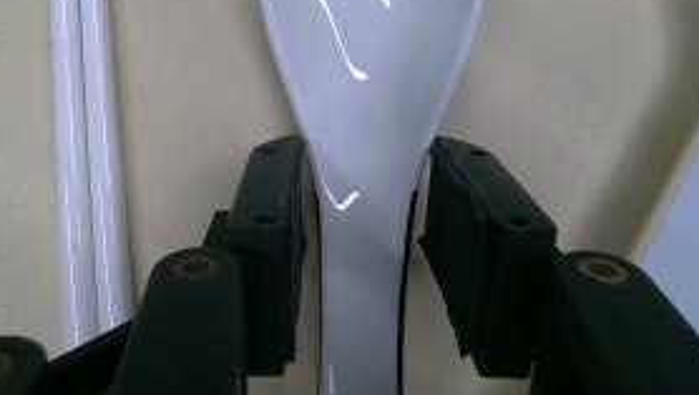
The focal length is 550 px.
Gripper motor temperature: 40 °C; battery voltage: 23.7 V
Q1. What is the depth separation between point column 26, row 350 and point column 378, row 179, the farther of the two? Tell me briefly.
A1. About 7.4 centimetres further away.

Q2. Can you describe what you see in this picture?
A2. Black gripper fingers are on either side of a glossy pale spoon on a beige surface, with other pale items near the edges.

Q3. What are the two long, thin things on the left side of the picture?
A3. White sticks, like chopsticks

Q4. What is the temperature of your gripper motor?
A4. My gripper motor is at 40 °C.

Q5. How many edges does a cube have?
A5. A cube has 12 edges.

